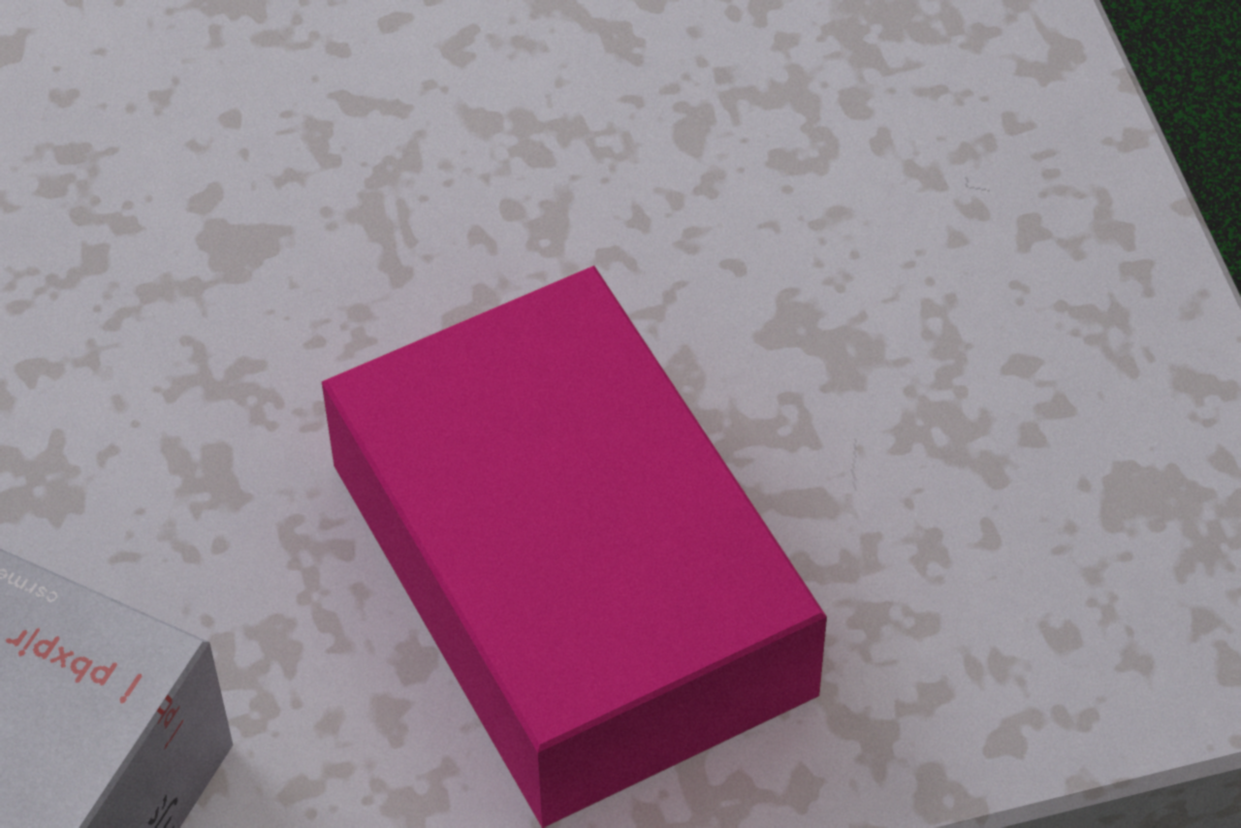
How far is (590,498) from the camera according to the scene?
51.8 cm

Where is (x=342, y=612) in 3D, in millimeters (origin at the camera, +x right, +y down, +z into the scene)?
(-48, 34, 539)

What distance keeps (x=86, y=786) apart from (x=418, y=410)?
9.0 centimetres

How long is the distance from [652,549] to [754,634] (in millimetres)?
23

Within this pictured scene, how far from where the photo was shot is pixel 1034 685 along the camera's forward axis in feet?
1.737

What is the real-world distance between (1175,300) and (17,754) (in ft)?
0.756

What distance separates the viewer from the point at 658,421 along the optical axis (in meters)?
0.527

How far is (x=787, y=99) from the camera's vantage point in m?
0.604

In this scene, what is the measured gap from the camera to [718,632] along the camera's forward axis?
503 mm

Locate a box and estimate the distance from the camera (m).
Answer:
(574,543), 0.513 m

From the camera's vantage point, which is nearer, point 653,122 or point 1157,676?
point 1157,676

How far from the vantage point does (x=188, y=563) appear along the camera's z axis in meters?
0.544

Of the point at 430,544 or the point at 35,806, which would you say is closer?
the point at 35,806

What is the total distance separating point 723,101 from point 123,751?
19.3 centimetres

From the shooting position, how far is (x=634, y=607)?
506mm

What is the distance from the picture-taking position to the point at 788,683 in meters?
0.518

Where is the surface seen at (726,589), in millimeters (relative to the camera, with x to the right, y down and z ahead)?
(17, 29, 508)

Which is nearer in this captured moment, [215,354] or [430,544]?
[430,544]
